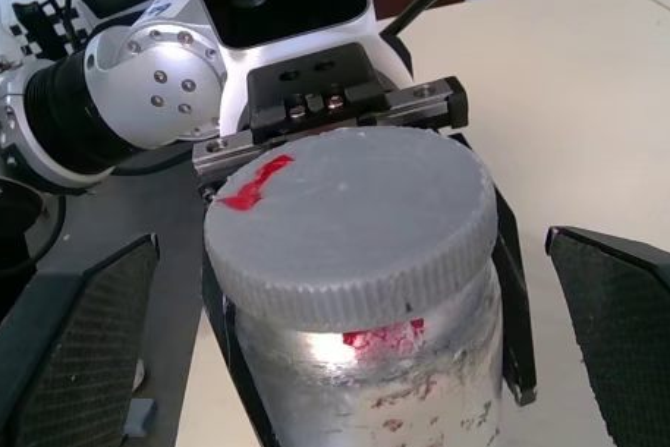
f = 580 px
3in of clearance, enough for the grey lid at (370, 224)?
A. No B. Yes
B
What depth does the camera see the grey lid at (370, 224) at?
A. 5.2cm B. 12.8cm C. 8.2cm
C
